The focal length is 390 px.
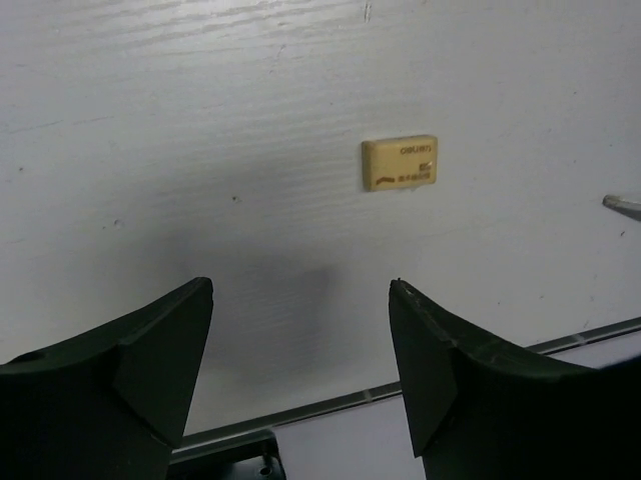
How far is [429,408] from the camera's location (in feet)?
0.32

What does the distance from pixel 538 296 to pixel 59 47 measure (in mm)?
275

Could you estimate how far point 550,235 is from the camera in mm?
225

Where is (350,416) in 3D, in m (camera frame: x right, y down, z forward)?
(0.023, 0.107, 0.242)

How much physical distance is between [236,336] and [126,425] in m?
0.13

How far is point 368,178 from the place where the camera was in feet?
0.60

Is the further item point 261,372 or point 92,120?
point 261,372

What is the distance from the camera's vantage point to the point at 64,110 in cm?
15.7

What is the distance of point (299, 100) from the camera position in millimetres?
173

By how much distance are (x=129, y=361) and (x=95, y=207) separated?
11.4cm

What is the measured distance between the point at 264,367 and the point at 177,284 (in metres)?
0.07

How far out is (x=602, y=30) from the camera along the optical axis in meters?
0.19

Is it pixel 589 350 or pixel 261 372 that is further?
pixel 589 350

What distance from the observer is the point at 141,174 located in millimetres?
172

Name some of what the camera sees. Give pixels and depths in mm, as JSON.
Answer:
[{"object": "beige eraser", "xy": [400, 163], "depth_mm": 179}, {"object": "metal rail", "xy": [349, 402], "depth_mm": 242}]

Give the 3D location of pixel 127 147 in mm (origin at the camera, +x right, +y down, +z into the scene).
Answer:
(-79, -41, 167)

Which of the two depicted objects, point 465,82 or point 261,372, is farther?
point 261,372

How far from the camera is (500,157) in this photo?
0.659 ft
